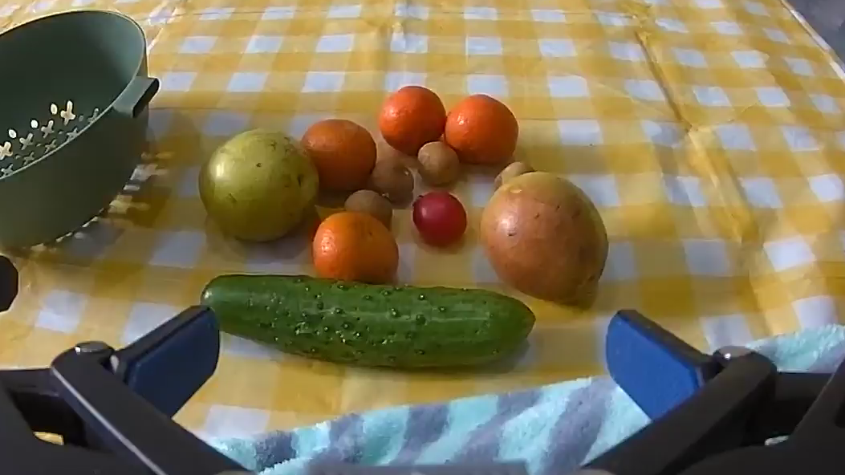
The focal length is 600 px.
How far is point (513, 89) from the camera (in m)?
0.446
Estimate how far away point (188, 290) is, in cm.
31.3
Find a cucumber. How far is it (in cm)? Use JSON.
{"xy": [372, 321], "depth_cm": 26.3}
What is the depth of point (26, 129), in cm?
40.9
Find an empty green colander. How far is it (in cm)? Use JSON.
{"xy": [23, 128], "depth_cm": 40.8}
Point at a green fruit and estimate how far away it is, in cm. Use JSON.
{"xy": [257, 184], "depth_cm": 30.3}
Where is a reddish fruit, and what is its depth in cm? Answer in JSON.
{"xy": [542, 237], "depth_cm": 27.9}
